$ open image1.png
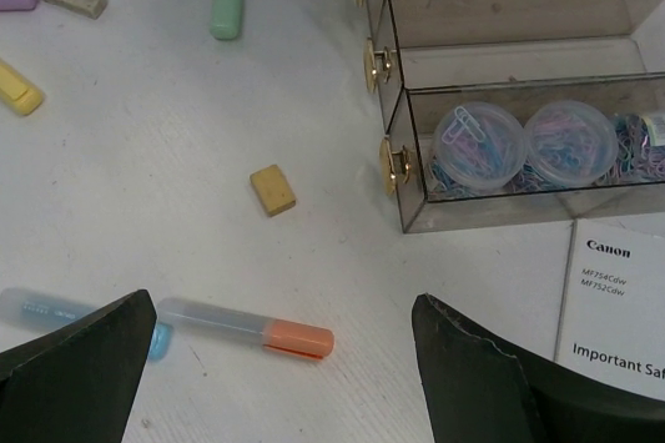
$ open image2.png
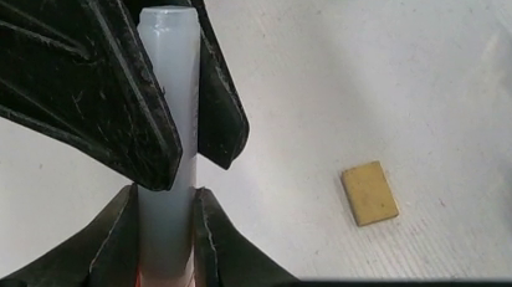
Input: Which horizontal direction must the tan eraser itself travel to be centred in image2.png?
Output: left
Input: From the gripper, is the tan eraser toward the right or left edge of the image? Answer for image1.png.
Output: left
